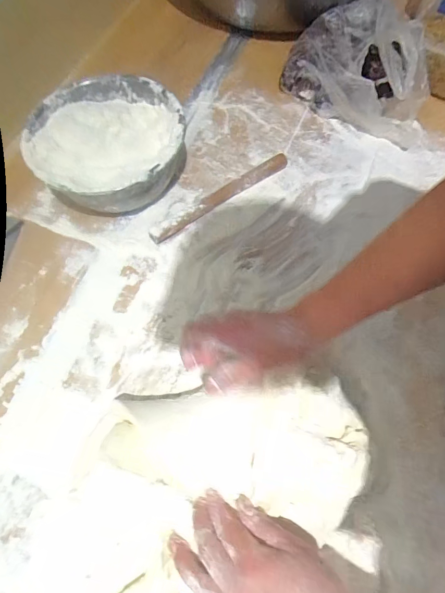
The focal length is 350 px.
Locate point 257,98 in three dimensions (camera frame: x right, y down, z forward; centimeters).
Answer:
(6.0, -34.3, 60.9)

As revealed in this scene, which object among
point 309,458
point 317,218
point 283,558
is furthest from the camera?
point 317,218

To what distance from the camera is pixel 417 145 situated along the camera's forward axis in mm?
598

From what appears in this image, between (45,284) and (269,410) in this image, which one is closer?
(269,410)

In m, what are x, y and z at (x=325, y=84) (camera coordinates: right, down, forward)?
(0.171, -0.351, 0.581)

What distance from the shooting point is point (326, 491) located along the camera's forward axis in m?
0.34

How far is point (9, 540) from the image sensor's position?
37.0cm

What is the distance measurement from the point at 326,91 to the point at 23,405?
64.9 cm

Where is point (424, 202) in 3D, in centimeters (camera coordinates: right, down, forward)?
(17.3, -8.0, 30.1)

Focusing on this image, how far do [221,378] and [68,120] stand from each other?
1.352ft

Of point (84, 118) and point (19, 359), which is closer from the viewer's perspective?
point (19, 359)

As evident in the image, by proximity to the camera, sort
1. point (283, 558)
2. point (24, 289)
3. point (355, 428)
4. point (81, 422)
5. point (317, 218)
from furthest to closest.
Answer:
1. point (317, 218)
2. point (24, 289)
3. point (81, 422)
4. point (355, 428)
5. point (283, 558)

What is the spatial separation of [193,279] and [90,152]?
21.9 cm

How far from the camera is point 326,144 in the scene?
1.930 feet

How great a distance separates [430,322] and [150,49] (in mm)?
683

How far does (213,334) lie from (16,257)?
33.5 centimetres

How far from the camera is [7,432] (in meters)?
0.41

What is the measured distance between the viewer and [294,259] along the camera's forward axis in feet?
1.66

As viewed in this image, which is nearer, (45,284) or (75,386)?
(75,386)

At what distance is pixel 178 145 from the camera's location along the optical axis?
44.9cm

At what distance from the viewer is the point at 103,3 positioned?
841mm

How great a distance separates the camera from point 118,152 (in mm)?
483

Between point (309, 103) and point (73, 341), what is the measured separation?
53.9 centimetres
